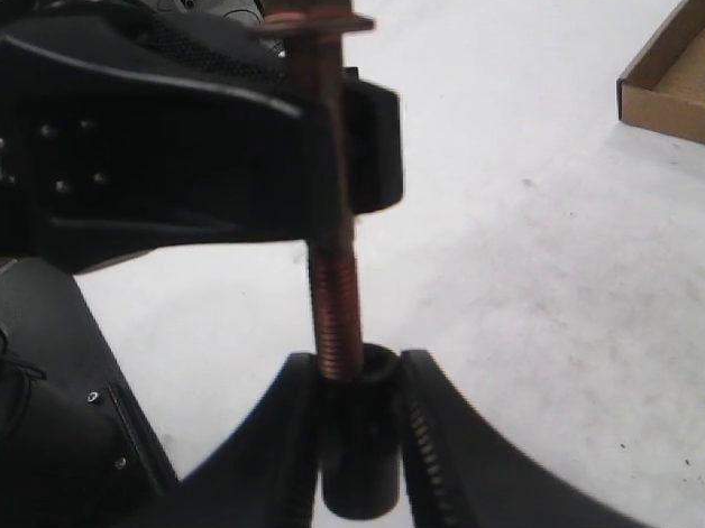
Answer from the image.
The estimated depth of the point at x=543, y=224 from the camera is 0.398 metres.
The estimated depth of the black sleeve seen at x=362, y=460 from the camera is 0.112 metres.
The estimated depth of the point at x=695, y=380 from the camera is 0.305 metres.
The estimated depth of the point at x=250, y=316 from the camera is 0.449 metres.
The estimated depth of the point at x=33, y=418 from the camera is 0.346 metres.
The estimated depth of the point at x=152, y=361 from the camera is 0.459 metres.
